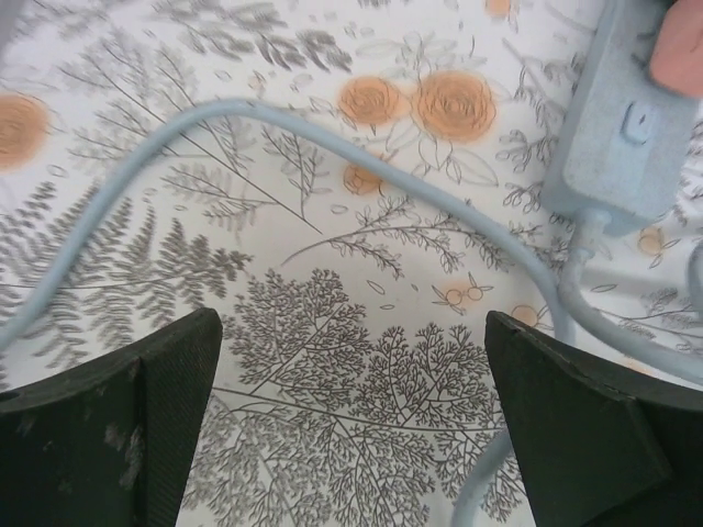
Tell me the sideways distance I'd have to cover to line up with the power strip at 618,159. right 10.5 centimeters
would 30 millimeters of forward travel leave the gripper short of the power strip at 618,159 yes
